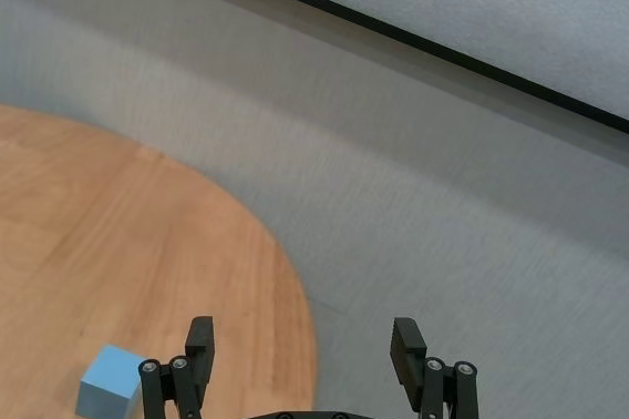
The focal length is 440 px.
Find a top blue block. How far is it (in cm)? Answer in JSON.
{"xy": [113, 372], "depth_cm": 25.2}
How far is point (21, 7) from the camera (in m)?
0.566
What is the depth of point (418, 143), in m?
0.503
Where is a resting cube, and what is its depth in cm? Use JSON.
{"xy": [109, 394], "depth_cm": 24.3}
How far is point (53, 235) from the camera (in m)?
0.382
